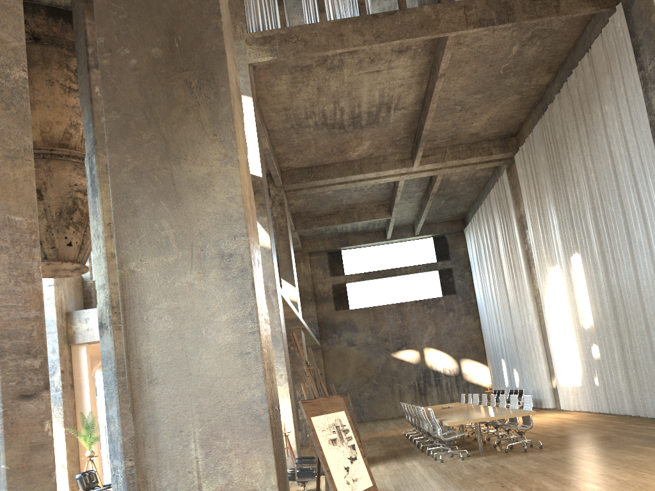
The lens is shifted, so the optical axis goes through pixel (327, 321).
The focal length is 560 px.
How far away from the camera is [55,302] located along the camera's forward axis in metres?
11.7

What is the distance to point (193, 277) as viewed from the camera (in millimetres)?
4506

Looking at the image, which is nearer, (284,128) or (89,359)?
(89,359)

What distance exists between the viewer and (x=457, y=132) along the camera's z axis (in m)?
18.2

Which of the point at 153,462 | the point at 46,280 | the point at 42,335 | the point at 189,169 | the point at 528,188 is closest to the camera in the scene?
the point at 42,335

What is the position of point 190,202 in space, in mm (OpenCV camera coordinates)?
(-1114, -967, 4585)

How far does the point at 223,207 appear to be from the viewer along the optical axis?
15.0 ft

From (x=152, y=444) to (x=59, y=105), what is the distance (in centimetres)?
464

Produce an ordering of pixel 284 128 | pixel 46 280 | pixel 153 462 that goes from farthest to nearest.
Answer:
pixel 284 128 > pixel 46 280 > pixel 153 462

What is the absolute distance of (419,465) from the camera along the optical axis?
10.6m

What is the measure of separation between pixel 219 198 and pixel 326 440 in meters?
2.13

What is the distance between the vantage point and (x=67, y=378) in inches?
460

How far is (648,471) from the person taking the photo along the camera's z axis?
737 centimetres

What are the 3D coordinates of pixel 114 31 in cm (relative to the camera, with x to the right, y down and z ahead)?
(-182, -248, 481)

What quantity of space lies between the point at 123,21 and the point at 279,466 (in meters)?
3.98

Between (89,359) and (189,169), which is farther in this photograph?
(89,359)

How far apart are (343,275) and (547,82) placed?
570 inches

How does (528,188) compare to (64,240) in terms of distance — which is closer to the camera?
(64,240)

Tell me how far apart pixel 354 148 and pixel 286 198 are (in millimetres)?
3277

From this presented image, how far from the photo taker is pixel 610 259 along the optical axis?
13.5 metres

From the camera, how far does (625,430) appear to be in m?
11.6

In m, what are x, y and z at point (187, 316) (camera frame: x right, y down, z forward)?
(-1.11, -0.04, 4.47)

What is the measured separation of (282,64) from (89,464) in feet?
32.7
